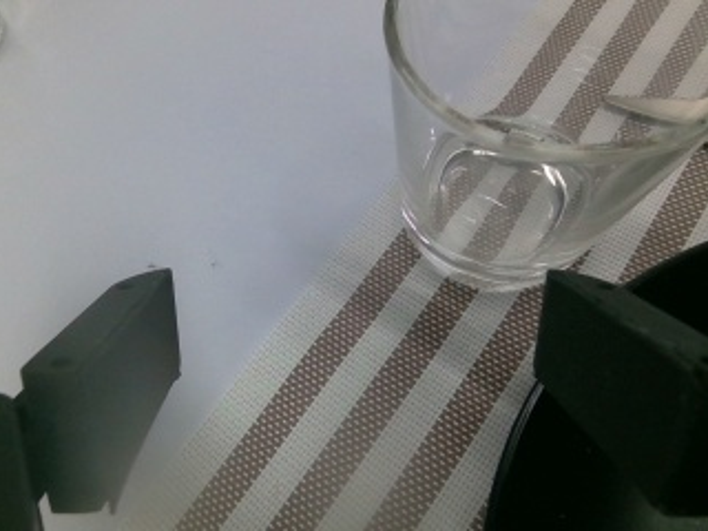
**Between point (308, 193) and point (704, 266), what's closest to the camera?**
The nearer one is point (704, 266).

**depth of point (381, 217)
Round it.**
It's about 18 centimeters away.

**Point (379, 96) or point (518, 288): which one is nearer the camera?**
Point (518, 288) is closer to the camera.

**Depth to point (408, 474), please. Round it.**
Roughly 15 centimeters.

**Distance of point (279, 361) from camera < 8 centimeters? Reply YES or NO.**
NO

